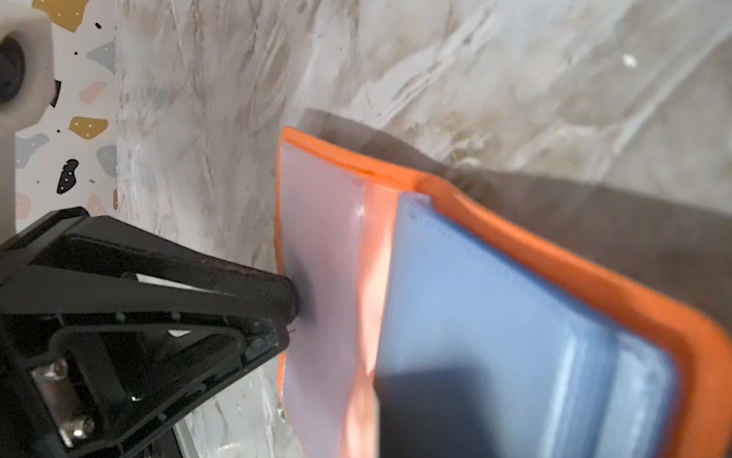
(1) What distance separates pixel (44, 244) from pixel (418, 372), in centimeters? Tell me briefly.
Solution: Approximately 13.5 centimeters.
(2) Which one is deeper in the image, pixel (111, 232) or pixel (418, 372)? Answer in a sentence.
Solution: That would be pixel (111, 232).
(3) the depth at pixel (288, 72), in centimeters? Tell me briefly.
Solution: Around 18.7 centimeters.
